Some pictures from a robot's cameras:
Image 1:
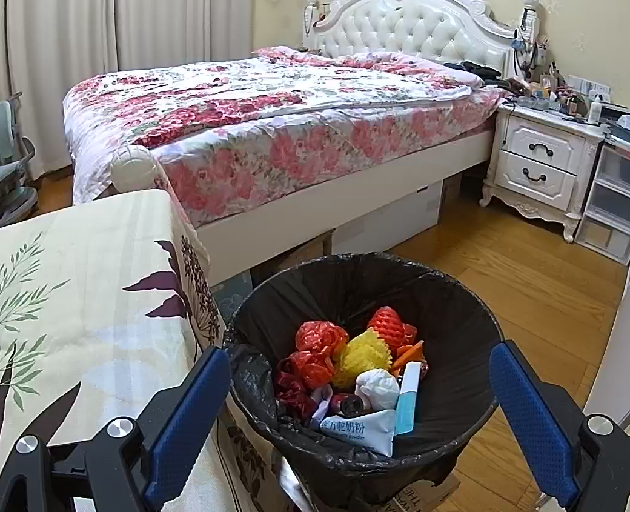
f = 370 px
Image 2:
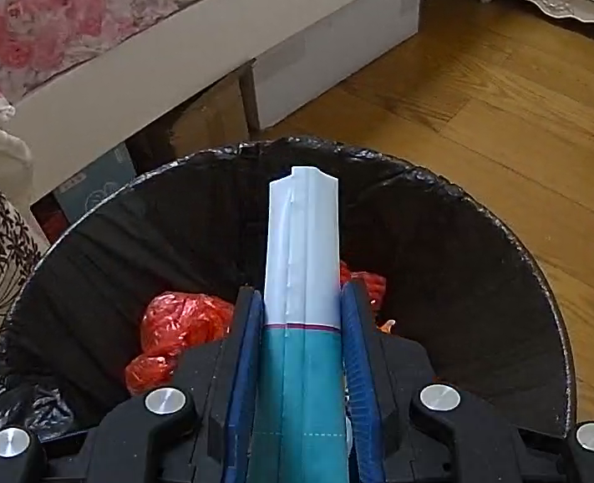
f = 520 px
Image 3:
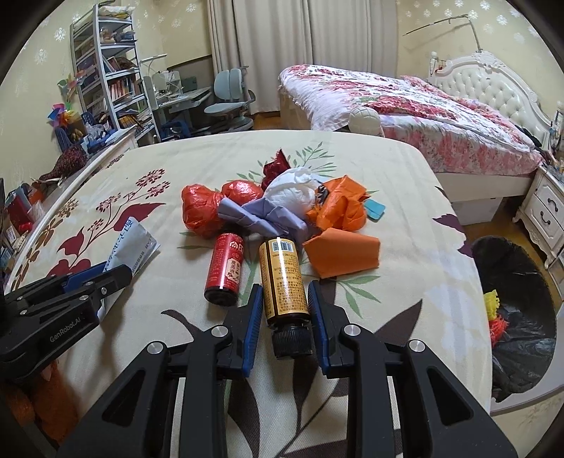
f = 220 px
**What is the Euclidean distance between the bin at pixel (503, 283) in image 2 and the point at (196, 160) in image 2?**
0.18 m

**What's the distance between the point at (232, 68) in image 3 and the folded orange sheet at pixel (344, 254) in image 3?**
2.88 m

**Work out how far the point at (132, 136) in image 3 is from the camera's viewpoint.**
1.03 m

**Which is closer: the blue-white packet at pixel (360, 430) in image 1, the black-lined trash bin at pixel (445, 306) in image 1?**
the blue-white packet

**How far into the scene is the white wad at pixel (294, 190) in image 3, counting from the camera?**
0.17 m

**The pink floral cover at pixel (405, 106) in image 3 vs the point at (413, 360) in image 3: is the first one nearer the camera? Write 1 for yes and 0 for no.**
0

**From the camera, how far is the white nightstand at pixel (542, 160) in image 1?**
1.45 m

